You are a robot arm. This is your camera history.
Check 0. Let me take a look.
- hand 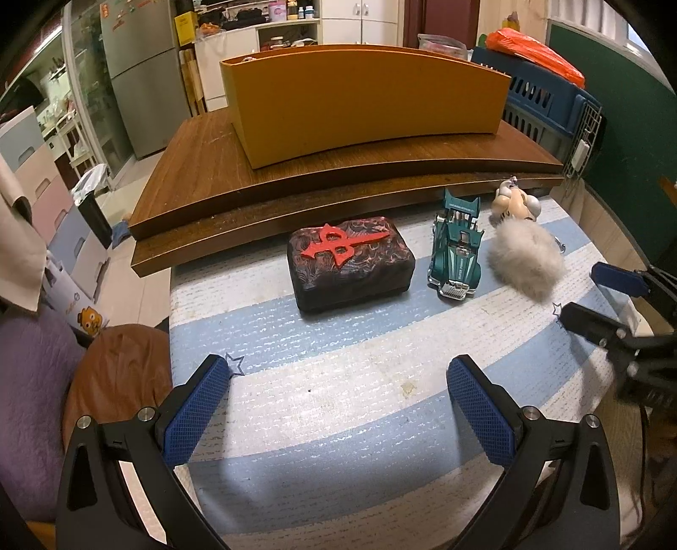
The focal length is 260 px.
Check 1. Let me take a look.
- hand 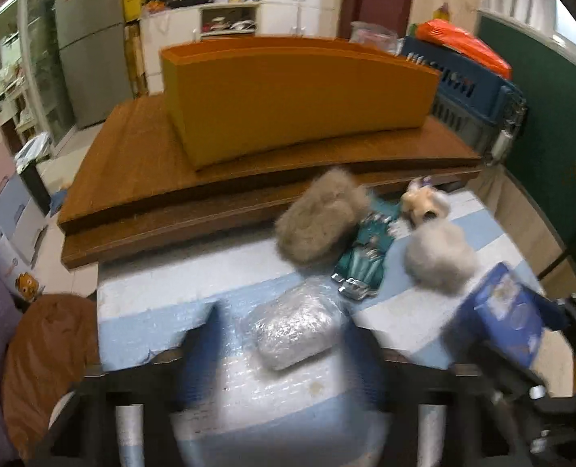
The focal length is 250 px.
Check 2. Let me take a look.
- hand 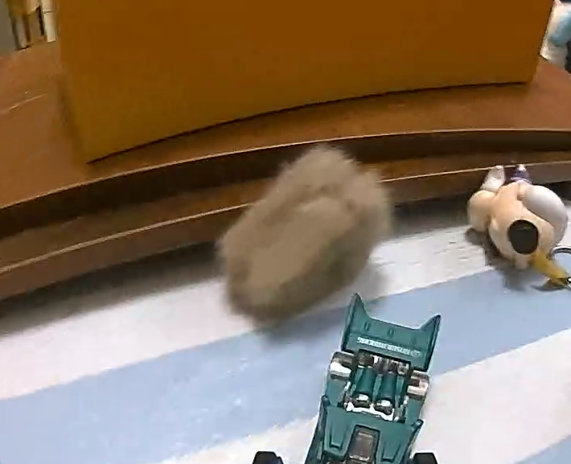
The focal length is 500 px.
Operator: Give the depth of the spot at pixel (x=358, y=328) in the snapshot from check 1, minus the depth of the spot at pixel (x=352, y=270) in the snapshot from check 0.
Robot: -22 millimetres
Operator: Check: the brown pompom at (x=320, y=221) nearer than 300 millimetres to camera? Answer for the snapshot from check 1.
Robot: yep
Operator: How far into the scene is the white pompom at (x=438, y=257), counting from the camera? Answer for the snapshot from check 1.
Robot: around 125 millimetres
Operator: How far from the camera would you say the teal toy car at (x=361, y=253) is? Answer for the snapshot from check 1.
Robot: around 133 millimetres
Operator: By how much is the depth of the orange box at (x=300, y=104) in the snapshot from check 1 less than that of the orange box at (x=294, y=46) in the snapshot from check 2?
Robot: 39 millimetres
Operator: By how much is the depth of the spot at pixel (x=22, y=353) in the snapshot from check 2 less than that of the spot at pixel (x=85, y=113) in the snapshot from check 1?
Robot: 1120 millimetres
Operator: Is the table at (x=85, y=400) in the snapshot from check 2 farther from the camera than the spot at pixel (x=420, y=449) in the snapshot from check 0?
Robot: yep
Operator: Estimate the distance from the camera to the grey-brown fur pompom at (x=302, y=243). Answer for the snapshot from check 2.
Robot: around 142 millimetres
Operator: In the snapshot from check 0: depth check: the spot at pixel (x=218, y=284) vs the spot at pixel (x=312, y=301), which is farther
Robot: the spot at pixel (x=218, y=284)
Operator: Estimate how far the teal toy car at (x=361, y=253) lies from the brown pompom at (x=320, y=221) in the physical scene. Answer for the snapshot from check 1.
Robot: around 30 millimetres
